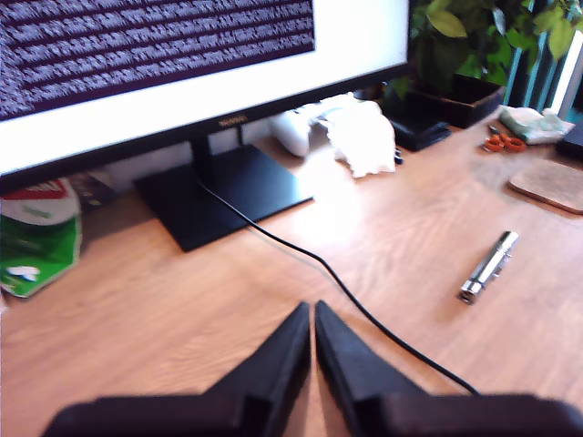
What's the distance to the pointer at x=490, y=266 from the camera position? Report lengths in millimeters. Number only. 397
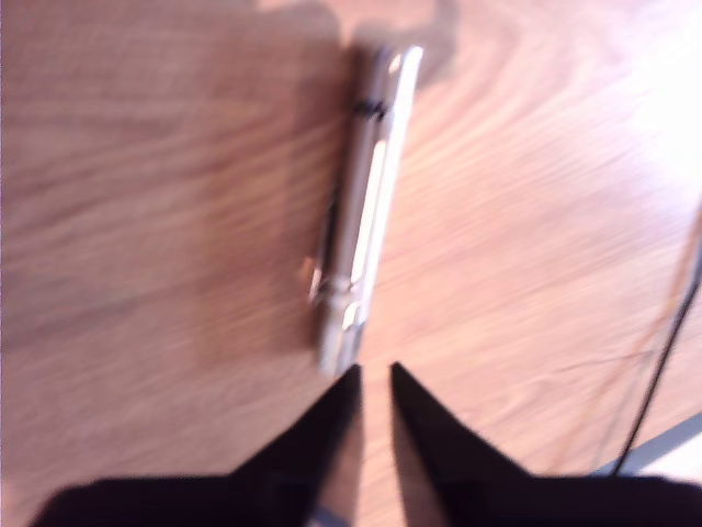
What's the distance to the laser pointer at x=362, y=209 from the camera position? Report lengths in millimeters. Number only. 162
